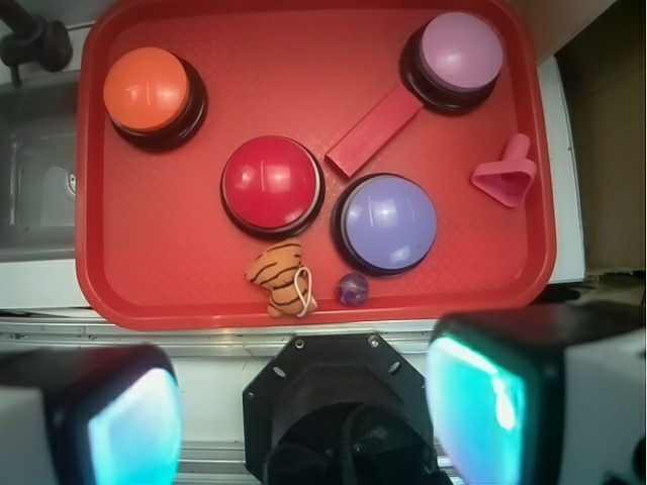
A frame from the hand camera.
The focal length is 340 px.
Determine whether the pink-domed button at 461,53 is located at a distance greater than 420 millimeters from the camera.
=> no
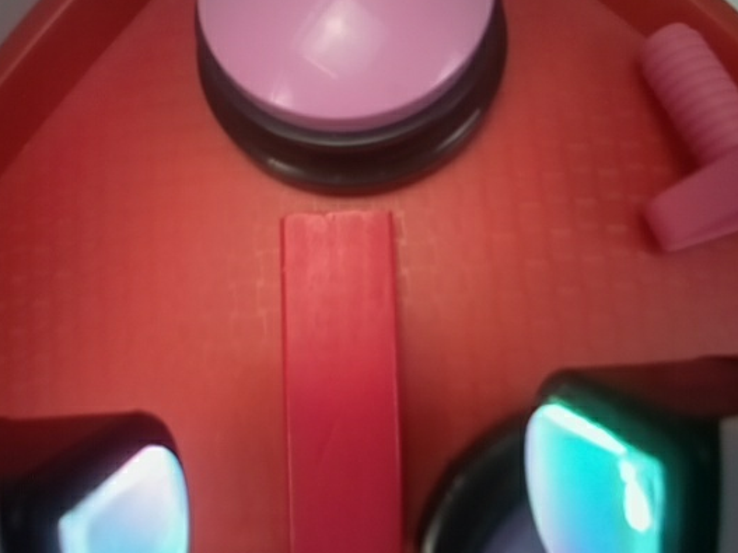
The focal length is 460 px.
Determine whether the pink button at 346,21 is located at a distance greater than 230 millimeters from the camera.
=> no
